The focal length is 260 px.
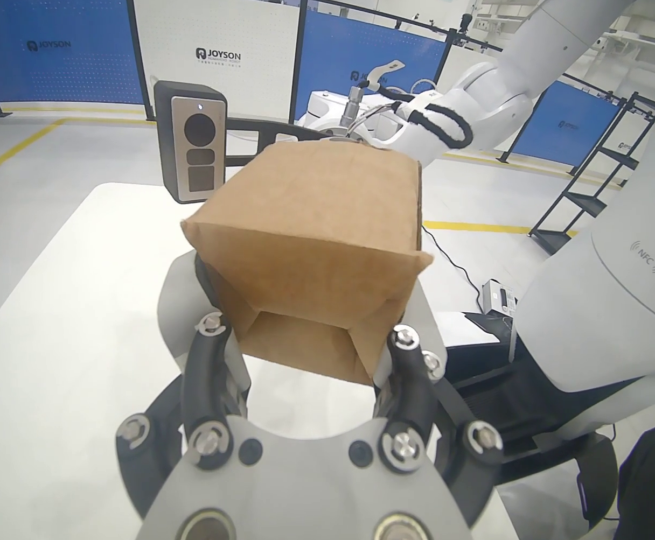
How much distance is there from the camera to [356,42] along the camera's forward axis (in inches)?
92.54

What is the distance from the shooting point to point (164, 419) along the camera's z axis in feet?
0.238

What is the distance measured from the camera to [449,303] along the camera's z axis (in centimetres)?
141.3

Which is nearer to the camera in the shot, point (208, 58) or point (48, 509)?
point (48, 509)

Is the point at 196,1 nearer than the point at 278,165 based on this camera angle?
No

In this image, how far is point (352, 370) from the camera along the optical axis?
4.67 inches

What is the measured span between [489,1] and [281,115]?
3.982 m

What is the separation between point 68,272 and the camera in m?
0.340

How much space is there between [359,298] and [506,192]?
3.339m

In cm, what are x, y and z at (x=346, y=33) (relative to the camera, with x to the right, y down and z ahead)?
(18.3, -216.3, 227.9)

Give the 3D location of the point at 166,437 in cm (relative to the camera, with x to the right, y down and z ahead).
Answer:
(-4.8, 5.0, 7.0)

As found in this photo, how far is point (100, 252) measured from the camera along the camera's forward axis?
381 mm

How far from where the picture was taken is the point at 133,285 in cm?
35.6

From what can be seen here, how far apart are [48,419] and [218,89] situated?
2.977 m

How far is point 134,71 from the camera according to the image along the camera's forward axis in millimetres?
2089

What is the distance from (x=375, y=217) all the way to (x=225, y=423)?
74mm

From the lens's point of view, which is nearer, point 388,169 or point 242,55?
point 388,169
